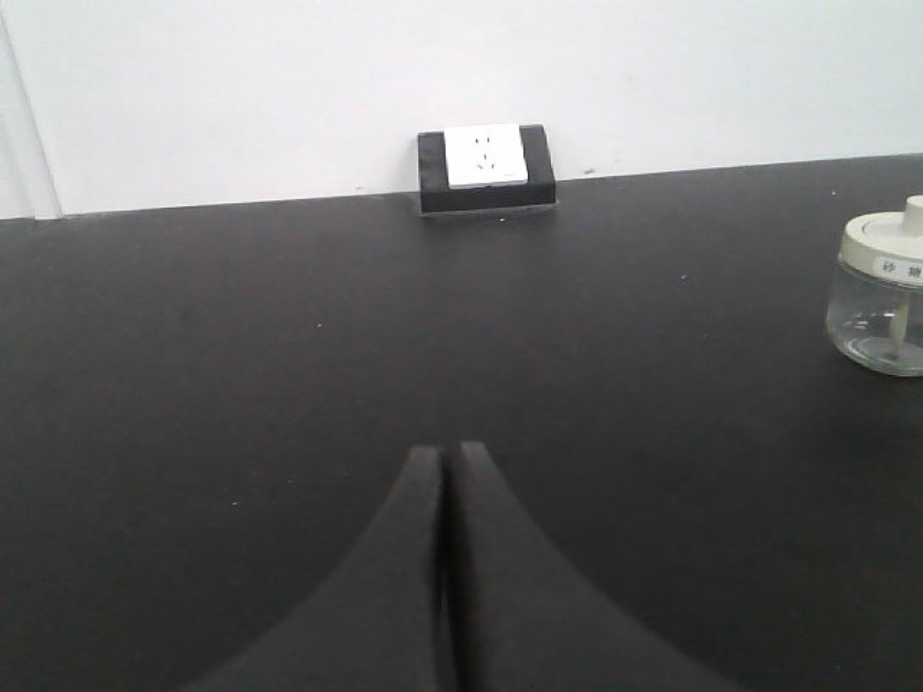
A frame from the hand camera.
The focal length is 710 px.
Q1. How far must the jaws travel forward to reach the level of the jar? In millimeters, please.
A1. 274 mm.

Q2. Which way to the jar from the tool tip, left or right?
A2. Right.

